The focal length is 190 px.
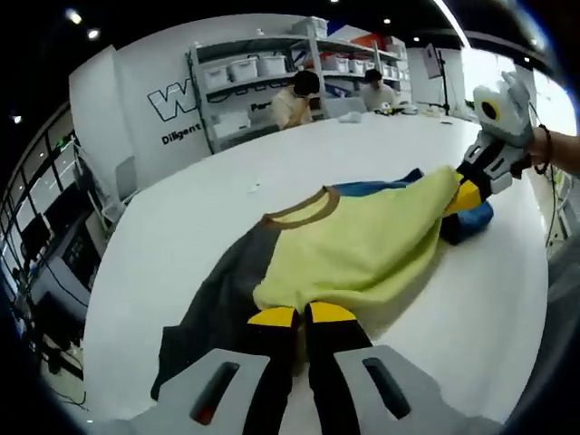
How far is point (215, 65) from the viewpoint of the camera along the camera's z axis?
178.5 cm

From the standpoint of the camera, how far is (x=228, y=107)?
217.1 centimetres

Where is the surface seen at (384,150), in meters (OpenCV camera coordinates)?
(0.264, -0.194, 0.494)

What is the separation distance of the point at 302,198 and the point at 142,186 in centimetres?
248.8

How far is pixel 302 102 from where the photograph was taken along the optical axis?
1.38 meters

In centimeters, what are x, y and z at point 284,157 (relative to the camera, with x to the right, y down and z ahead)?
(-3.2, -18.5, 57.4)

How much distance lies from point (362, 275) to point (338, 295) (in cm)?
3.9

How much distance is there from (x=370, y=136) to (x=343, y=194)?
0.47 m

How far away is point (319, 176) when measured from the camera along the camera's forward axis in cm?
41.5

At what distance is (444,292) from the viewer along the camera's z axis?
0.14 meters

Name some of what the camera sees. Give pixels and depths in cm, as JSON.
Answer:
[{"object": "dark grey sleeve", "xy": [213, 308], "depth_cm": 17.8}, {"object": "brown collar", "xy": [304, 210], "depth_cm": 30.7}, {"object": "white table", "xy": [181, 227], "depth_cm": 35.3}]

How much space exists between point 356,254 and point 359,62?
346.3cm

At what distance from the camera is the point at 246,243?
0.26m

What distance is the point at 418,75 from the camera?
9.513 ft

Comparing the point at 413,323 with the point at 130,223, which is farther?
the point at 130,223

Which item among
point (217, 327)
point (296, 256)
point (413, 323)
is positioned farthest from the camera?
point (296, 256)

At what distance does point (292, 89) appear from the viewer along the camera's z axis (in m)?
1.37

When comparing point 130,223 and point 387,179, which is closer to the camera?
point 387,179
